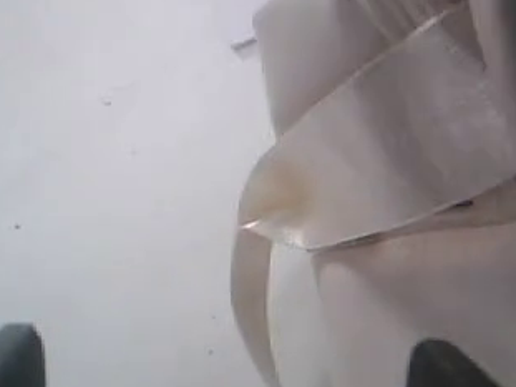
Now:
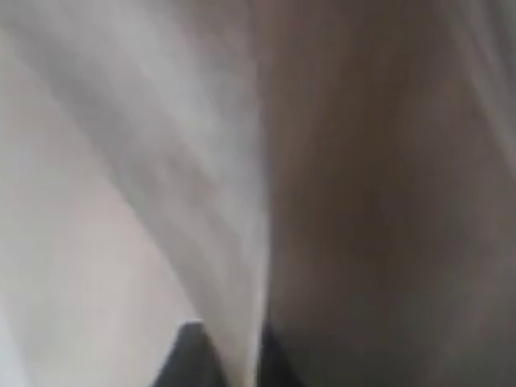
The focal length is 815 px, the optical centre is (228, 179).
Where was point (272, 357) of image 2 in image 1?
on the gripper
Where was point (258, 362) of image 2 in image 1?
on the gripper
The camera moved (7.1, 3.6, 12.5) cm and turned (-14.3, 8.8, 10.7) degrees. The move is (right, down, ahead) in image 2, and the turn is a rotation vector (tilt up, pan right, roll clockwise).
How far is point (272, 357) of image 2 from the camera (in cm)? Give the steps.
Match in image 1: it moves with the camera, so can't triangulate
Estimated depth ~ 10.8 cm
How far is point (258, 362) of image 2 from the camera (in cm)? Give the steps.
Match in image 1: it moves with the camera, so can't triangulate
Estimated depth ~ 10.5 cm
